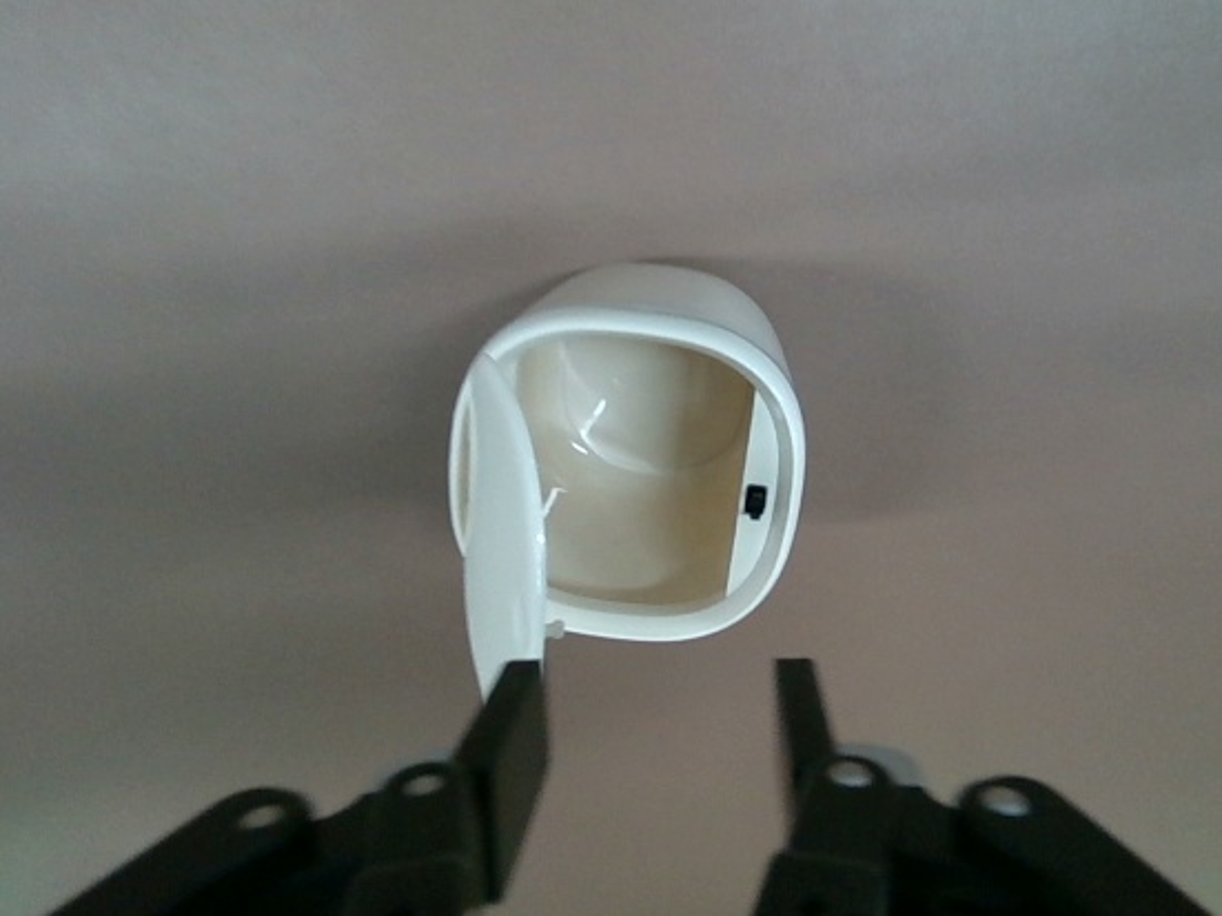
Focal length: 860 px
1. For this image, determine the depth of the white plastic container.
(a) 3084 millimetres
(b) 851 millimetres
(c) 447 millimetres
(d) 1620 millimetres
(c) 447 millimetres
